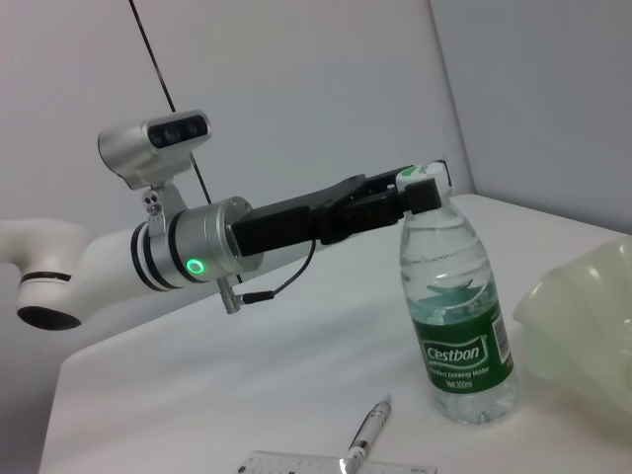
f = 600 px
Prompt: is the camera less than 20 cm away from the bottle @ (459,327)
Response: nope

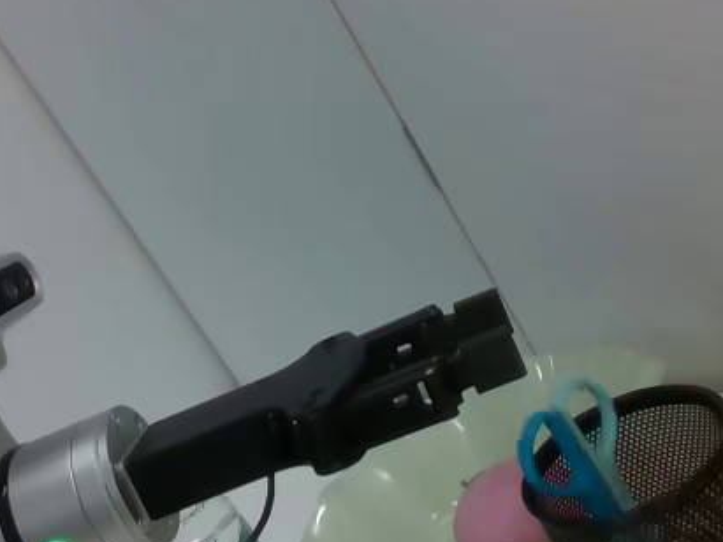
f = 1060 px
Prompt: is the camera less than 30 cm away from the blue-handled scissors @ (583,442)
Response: nope

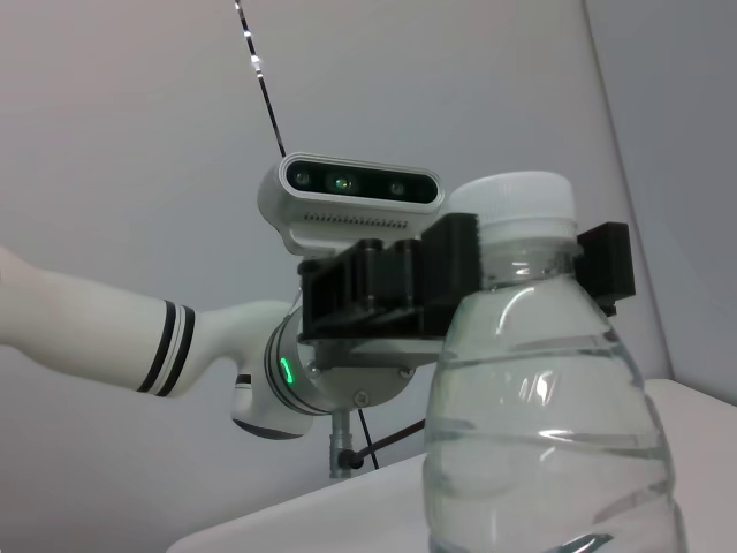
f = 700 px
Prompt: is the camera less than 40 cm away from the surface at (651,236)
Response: nope

